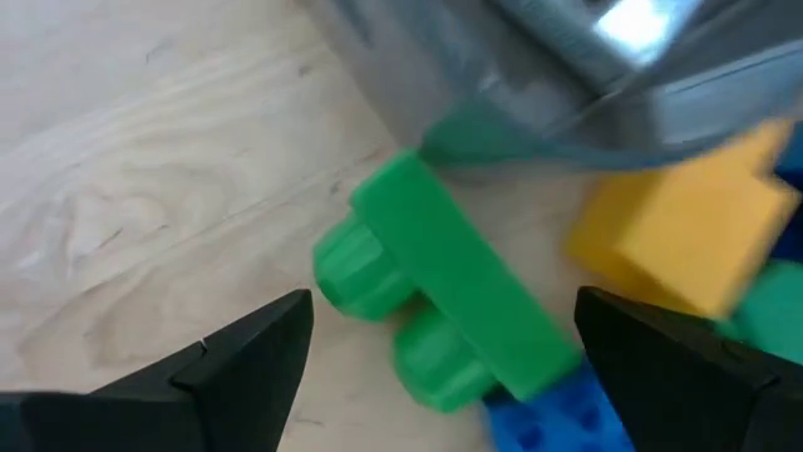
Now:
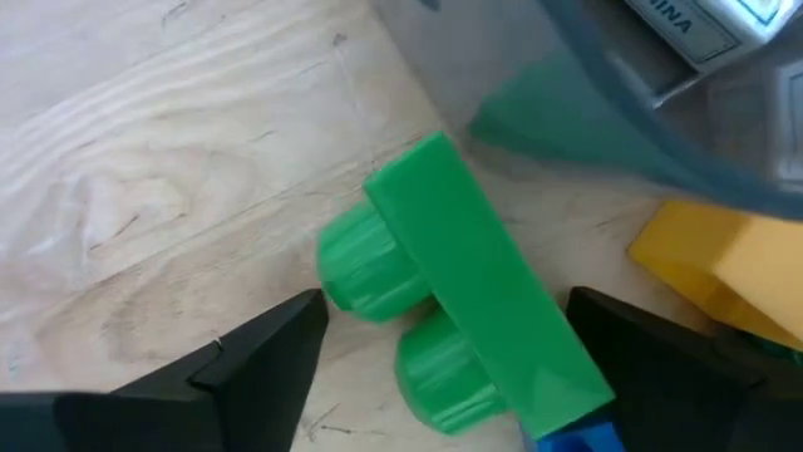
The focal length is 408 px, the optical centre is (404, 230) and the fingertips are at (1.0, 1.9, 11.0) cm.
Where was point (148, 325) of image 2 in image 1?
[130, 332]
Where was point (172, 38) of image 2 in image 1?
[155, 72]
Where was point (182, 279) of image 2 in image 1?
[164, 286]
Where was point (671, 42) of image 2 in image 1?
[580, 72]
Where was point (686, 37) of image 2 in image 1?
[589, 68]
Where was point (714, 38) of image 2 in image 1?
[608, 70]
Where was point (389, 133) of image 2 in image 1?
[351, 150]
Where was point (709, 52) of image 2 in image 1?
[608, 79]
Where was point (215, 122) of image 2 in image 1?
[193, 144]
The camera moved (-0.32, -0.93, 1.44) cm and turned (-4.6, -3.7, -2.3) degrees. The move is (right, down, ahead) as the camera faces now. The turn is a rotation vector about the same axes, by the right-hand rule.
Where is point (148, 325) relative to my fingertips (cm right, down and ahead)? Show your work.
In image 1: (130, 332)
Lens distortion: small
Without the rotation = (130, 332) rotated by (4.6, 3.7, 2.3) degrees = (167, 285)
Parallax in y = 285 - 325 = -40 px
Pixels from centre = 285 - 230 = 55 px
Depth = (focal length * move down - pixels from centre * move ahead) / parallax = (408 * (-0.93) - 55 * 1.44) / (-40) = (-379.44 - 79.2) / (-40) = -458.64 / (-40) = 11.5 cm
Right of the camera ~ -7.4 cm
Down from the camera ~ 2.7 cm
Offset = (right, down, depth) - fingertips = (-7.4, 2.7, 11.5) - (1.0, 1.9, 11.0) = (-8.4, 0.8, 0.5) cm
Would the fingertips close on that exact spot? no
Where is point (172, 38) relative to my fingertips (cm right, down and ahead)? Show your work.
In image 1: (155, 72)
Lens distortion: small
Without the rotation = (155, 72) rotated by (4.6, 3.7, 2.3) degrees = (189, 30)
Parallax in x = 189 - 172 = 17 px
Pixels from centre = 189 - 404 = -215 px
Depth = (focal length * move right - pixels from centre * move ahead) / parallax = (408 * (-0.32) - (-215) * 1.44) / 17 = (-130.56 - (-309.6)) / 17 = 179.04 / 17 = 10.5 cm
Right of the camera = (x - centre x) * depth / focal length = (172 - 404) * 10.5 / 408 = -6.0 cm
Down from the camera = (y - centre y) * depth / focal length = (38 - 230) * 10.5 / 408 = -4.9 cm
Offset = (right, down, depth) - fingertips = (-6.0, -4.9, 10.5) - (1.0, 1.9, 11.0) = (-7.0, -6.8, -0.5) cm
Would the fingertips close on that exact spot? no
